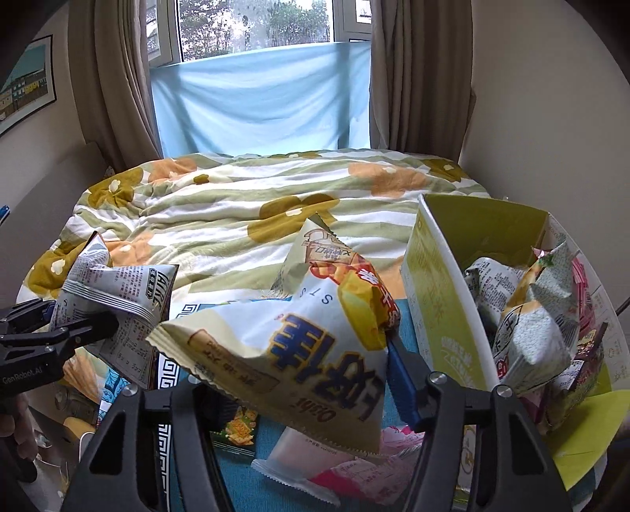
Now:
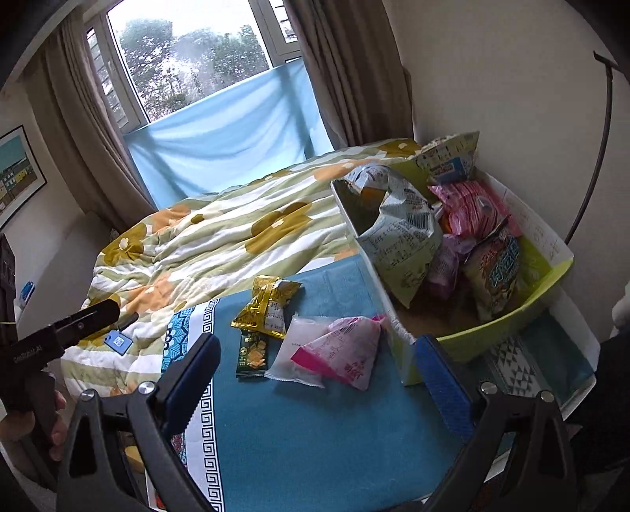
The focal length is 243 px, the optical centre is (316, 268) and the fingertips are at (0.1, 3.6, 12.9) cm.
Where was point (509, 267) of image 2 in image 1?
[588, 388]
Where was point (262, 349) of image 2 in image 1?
[252, 420]
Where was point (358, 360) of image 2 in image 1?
[398, 483]
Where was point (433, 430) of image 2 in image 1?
out of view
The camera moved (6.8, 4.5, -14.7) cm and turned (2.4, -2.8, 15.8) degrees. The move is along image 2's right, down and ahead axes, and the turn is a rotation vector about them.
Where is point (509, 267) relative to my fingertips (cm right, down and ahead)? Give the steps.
Same point in image 1: (588, 388)
Lens distortion: too large to triangulate
Depth by eye ~ 21.9 cm
Right of the camera ~ 22.8 cm
Down from the camera ~ -0.2 cm
Offset = (right, down, depth) - fingertips = (22.8, -0.2, 21.9) - (0.1, 3.6, 12.9) = (22.7, -3.8, 9.0) cm
If I closed now, would that point be between the fingertips? no
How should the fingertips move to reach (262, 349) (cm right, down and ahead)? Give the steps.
Same point in image 1: (252, 420)
Lens distortion: too large to triangulate
Depth by eye ~ 33.6 cm
Right of the camera ~ -7.8 cm
Down from the camera ~ 11.9 cm
Offset = (right, down, depth) - fingertips = (-7.8, 11.9, 33.6) - (0.1, 3.6, 12.9) = (-7.9, 8.3, 20.7) cm
If I closed now, would that point be between the fingertips? no
